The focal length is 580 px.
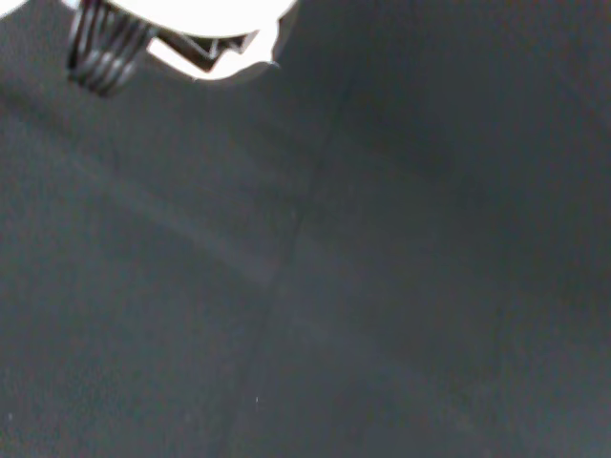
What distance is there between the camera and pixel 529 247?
22.03 inches

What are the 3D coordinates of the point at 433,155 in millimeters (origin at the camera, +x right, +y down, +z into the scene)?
(109, -65, 507)

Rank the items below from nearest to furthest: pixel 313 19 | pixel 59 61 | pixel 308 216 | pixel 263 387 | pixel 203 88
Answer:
1. pixel 59 61
2. pixel 263 387
3. pixel 203 88
4. pixel 308 216
5. pixel 313 19

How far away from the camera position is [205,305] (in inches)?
13.69

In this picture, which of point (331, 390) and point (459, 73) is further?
point (459, 73)

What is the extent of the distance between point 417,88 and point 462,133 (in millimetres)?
63

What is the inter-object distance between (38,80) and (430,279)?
31.0cm

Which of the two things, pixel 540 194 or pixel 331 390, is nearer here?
pixel 331 390

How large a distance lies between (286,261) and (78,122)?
15.3 cm

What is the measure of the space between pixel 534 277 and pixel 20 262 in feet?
1.450

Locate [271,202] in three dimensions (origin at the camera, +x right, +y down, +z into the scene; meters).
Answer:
(-0.025, -0.018, 0.393)

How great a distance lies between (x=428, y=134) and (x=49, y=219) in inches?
12.71

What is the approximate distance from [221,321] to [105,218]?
0.295ft

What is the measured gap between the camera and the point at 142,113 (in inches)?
13.84

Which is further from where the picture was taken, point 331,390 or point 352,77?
point 352,77

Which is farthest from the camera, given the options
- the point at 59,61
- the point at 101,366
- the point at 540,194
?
the point at 540,194

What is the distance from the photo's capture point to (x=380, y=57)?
49.4 cm

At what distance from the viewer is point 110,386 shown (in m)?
0.306

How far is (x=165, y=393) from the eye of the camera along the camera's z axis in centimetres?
32.2

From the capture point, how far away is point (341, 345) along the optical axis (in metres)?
0.401

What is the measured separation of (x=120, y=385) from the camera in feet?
1.015

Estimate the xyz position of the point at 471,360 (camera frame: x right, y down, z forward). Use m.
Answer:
(0.132, 0.106, 0.475)

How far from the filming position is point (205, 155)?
0.371 metres
